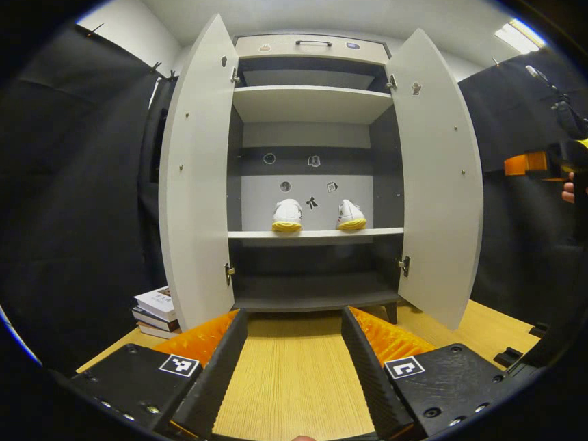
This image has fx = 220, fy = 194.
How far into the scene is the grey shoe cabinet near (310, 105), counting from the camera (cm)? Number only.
57.6

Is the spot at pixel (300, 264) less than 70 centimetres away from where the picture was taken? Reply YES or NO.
NO

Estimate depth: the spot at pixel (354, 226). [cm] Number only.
47.8

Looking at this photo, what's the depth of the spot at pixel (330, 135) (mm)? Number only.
727

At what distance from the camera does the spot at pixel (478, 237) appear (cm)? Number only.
25.4

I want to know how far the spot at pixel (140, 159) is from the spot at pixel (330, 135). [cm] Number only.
88.1

